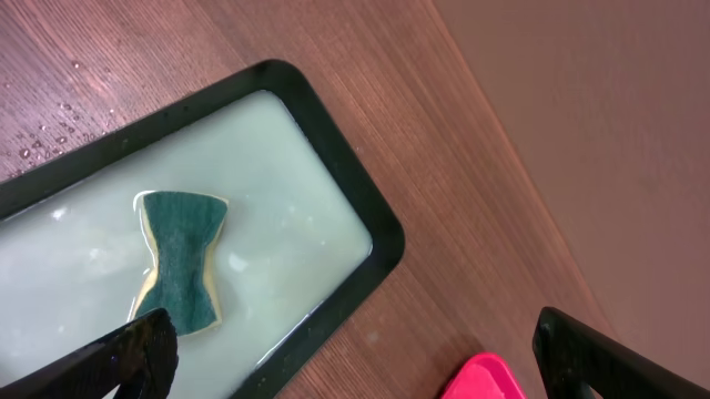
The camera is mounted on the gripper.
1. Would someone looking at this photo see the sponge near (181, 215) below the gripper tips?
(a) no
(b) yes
(a)
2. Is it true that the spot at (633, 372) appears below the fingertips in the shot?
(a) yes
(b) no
(a)
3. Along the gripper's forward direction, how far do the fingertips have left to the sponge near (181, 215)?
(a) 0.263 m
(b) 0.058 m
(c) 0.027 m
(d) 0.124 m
(d)
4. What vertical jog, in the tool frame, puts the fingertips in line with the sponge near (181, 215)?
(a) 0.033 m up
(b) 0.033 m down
(b)
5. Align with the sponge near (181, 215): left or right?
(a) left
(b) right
(a)
